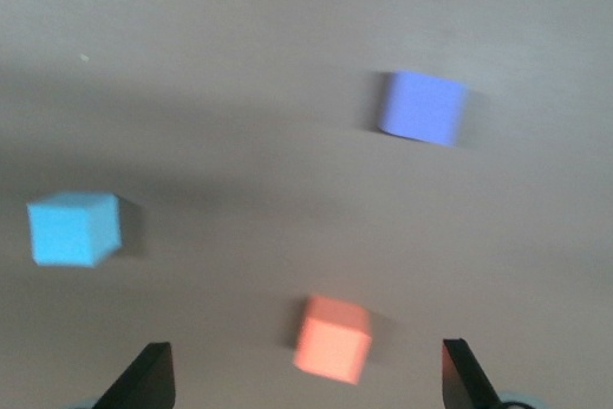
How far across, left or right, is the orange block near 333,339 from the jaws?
Right by 0.9 centimetres.

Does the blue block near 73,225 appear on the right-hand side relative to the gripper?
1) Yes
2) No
2) No

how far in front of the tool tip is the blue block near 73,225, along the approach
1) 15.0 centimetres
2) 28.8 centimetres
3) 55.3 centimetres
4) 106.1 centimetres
2) 28.8 centimetres

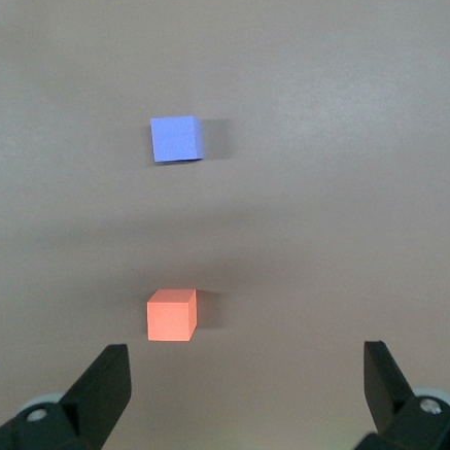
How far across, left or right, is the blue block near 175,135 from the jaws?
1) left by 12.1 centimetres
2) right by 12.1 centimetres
1) left by 12.1 centimetres

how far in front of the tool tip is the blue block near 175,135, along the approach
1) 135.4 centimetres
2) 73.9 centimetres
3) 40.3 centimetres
3) 40.3 centimetres

